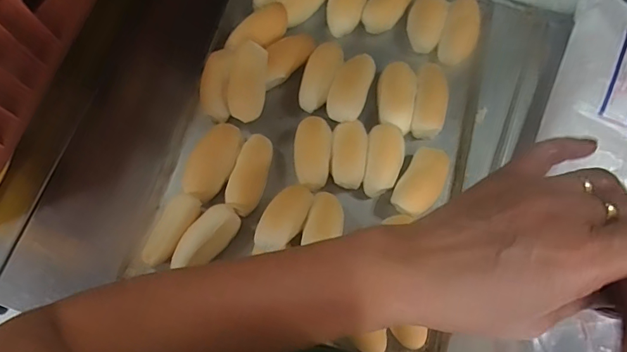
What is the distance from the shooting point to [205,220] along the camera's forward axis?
436mm

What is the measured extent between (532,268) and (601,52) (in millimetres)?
414

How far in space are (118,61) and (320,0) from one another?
0.992ft

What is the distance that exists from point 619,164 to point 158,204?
1.593 ft

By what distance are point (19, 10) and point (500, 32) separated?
521 millimetres

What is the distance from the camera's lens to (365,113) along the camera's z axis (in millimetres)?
505

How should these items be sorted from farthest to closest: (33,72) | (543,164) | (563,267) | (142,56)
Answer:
(142,56)
(33,72)
(543,164)
(563,267)

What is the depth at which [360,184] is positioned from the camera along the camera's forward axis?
46.7 centimetres

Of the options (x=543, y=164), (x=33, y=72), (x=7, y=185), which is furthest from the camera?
(x=7, y=185)

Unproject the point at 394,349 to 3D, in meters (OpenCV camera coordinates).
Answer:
(0.080, 0.170, 0.424)

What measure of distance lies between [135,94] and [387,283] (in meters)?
0.57

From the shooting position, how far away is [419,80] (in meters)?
0.49

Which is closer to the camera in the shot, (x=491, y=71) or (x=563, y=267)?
(x=563, y=267)

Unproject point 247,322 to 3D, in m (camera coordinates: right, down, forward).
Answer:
(-0.035, 0.078, 0.231)

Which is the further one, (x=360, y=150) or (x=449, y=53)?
(x=449, y=53)

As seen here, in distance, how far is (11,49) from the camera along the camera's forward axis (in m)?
0.42

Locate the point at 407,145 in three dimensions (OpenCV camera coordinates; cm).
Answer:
(10.7, -3.4, 49.3)

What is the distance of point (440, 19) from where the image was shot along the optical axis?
1.696 feet

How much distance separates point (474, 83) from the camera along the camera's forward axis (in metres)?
0.51

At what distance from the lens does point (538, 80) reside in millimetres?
516

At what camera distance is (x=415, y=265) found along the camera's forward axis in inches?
8.31

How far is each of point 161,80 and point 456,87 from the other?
45.8cm

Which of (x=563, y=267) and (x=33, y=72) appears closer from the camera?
(x=563, y=267)
